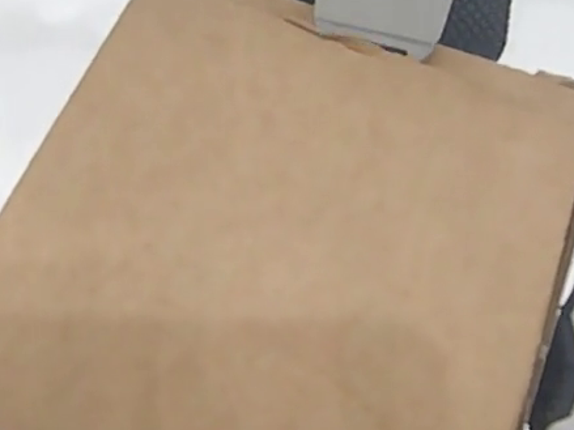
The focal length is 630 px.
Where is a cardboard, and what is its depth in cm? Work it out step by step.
Pixel: (267, 282)
Edge pixels: (10, 199), (540, 364)
Size in pixels = √((540 − 10)² + (364 − 199)²) = 555 px
True size ≈ 8.7 cm
Depth = focal length × true size / size in pixels = 630 × 8.7 / 555 = 9.9 cm
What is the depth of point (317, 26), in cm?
10.2
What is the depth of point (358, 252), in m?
0.100
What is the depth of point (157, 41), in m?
0.107
